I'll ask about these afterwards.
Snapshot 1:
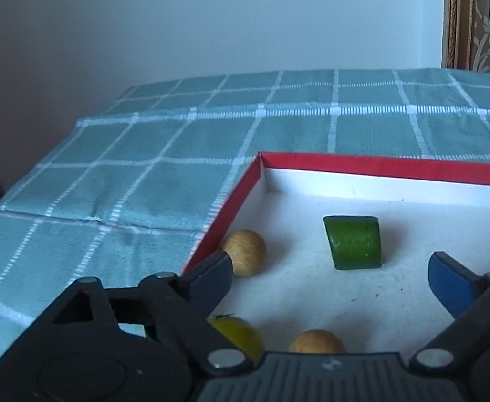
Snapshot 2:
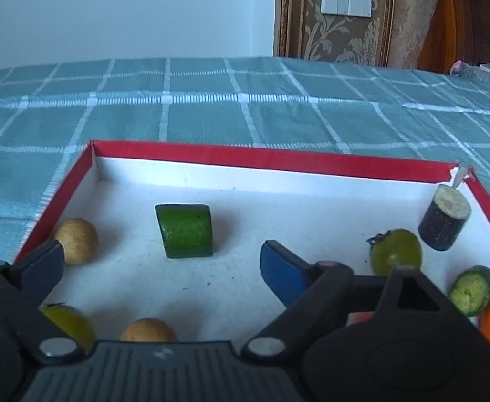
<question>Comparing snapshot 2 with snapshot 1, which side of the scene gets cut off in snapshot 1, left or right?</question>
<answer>Right</answer>
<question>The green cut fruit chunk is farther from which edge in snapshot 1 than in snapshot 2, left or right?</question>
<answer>Left</answer>
